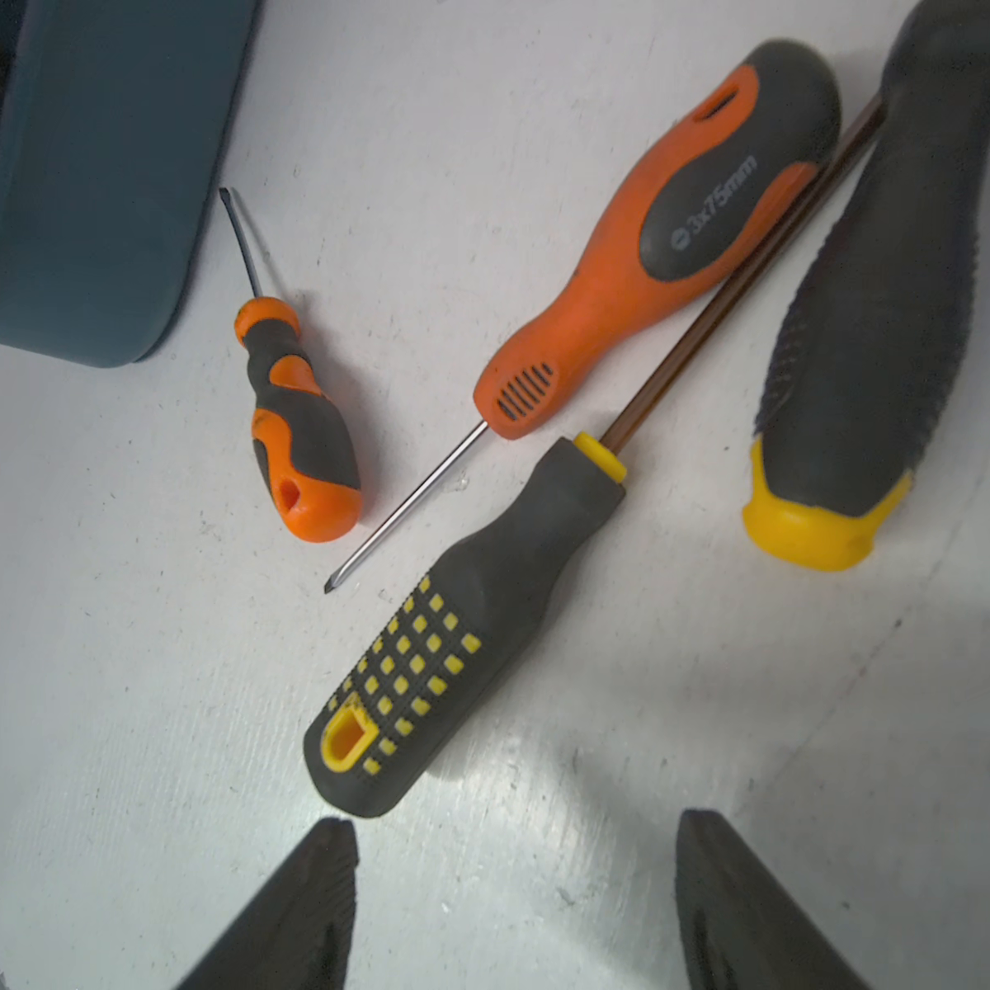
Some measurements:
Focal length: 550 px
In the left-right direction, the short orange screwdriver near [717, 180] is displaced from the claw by 3.7 cm to the right.
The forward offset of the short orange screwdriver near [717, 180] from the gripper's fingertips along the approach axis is 5.0 cm.
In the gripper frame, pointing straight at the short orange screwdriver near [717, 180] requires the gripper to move up.
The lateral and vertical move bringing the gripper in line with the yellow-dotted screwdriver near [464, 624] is 0.7 cm to the left and 1.9 cm up.
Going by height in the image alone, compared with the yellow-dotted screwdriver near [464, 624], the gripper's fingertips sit lower.
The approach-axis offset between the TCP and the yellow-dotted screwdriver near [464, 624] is 2.9 cm.
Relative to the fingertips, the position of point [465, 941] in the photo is lower.
